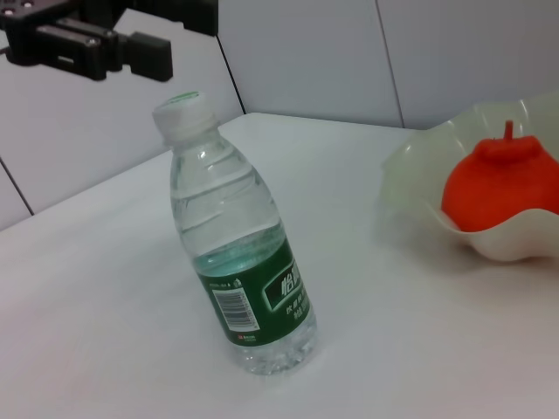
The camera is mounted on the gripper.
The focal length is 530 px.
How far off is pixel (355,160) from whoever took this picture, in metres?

That's 0.608 m.

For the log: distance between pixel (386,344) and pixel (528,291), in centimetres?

Best guess: 9.5 cm.

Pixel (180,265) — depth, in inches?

Maybe 20.1 in.

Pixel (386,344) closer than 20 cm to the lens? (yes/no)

No.

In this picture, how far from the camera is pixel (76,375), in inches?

I'd estimate 15.9 in.

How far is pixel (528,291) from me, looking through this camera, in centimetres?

About 33.4 cm.

